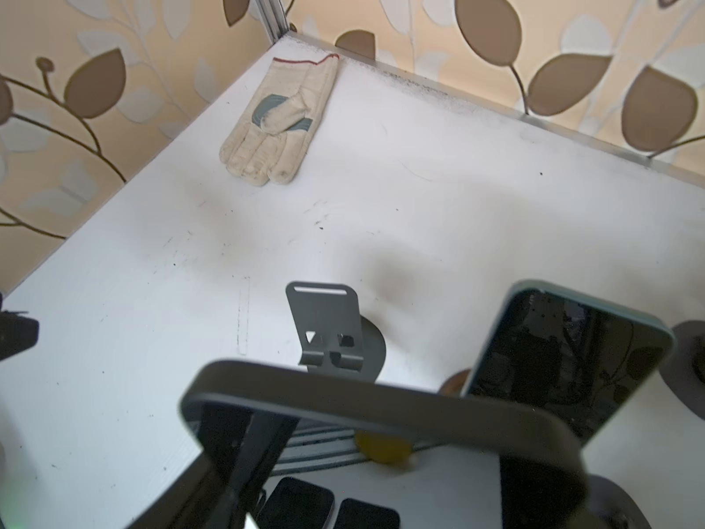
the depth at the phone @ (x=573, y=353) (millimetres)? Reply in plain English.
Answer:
The phone @ (x=573, y=353) lies at roughly 145 mm from the camera.
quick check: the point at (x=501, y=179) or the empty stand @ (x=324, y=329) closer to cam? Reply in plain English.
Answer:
Looking at the point at (x=501, y=179) and the empty stand @ (x=324, y=329), the camera sits closer to the empty stand @ (x=324, y=329).
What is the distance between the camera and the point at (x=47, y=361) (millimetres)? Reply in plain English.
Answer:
Measured from the camera, the point at (x=47, y=361) is 386 mm away.
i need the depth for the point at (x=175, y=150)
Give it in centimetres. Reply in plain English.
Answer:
The point at (x=175, y=150) has a depth from the camera of 50.0 cm.
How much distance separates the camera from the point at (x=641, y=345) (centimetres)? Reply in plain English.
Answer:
The point at (x=641, y=345) appears at a camera distance of 12.7 cm.
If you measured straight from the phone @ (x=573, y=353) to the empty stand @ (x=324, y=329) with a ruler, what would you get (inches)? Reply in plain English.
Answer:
The distance of the phone @ (x=573, y=353) from the empty stand @ (x=324, y=329) is about 7.1 in.
